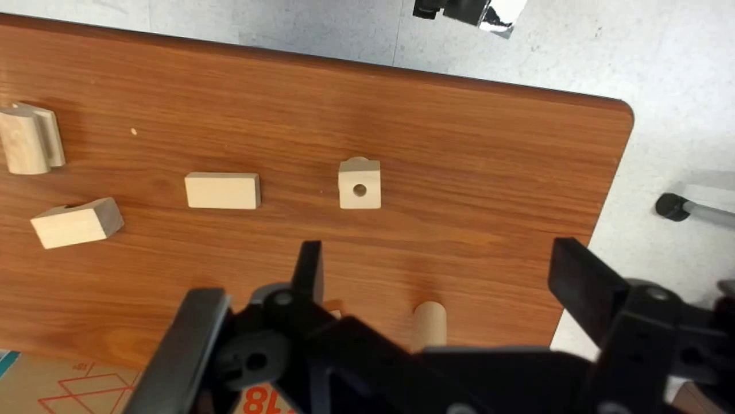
Set the gripper width for the rectangular block at pixel (218, 190): how wide is it, in centimetres? No need to be exact.
3
Guess the length of the rectangular block at pixel (218, 190). (in centimetres) No need to be exact.
6
Can you tell how far the rectangular block at pixel (218, 190) is from the camera, in centimetres? No need to be exact.
36
